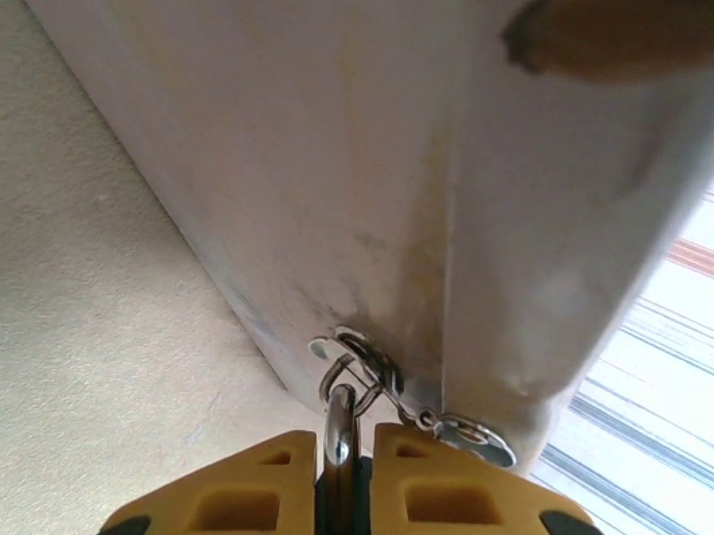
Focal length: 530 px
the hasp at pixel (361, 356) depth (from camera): 9.2 centimetres
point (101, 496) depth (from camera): 14.0 centimetres
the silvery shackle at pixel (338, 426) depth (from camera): 8.1 centimetres
